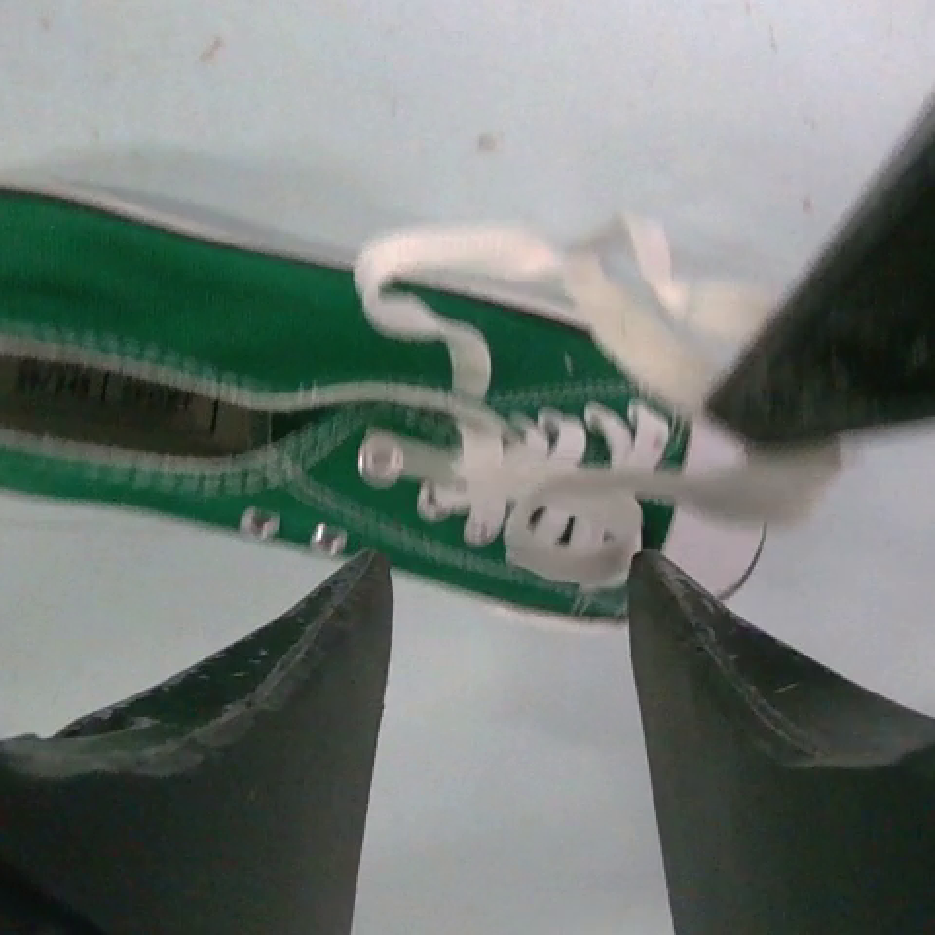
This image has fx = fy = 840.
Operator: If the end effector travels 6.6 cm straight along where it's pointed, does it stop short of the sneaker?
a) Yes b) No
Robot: b)
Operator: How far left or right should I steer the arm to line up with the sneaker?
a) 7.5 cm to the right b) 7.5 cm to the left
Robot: b)
